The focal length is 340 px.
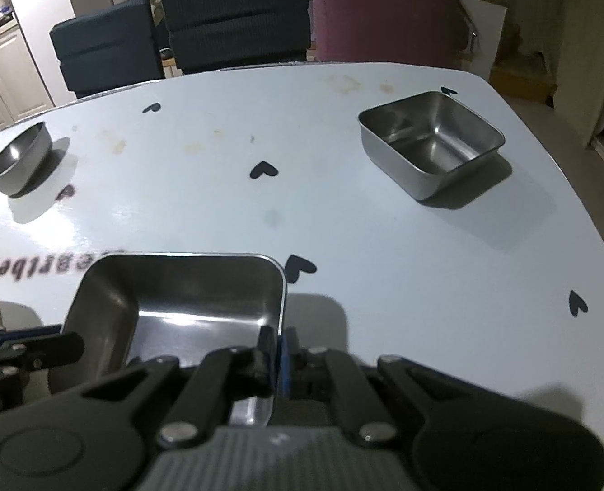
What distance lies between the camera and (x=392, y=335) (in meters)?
0.213

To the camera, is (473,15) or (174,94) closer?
(174,94)

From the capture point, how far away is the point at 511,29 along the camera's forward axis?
177.1cm

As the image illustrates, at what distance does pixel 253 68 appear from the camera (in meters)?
0.451

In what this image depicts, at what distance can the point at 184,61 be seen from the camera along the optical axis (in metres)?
0.788

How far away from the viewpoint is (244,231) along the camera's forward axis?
10.49 inches

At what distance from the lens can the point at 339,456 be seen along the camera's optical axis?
0.049 m

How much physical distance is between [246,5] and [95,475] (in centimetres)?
94.0

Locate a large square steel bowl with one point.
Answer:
(189, 299)

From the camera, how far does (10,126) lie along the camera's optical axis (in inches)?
17.28

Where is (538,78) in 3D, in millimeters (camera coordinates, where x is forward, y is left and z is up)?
(1882, -1863, 1307)

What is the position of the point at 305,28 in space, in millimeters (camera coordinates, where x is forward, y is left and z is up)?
(779, -18, 591)

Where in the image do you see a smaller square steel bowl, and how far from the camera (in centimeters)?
[430,143], 33.5 centimeters

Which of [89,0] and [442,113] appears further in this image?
[89,0]

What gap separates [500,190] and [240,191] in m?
0.258

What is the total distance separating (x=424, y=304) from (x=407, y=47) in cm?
179.5

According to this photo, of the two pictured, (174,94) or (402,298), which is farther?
(174,94)

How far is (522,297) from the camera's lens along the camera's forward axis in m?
0.227

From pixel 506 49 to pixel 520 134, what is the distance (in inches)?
97.33

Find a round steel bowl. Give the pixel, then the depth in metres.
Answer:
(21, 161), 0.282 metres
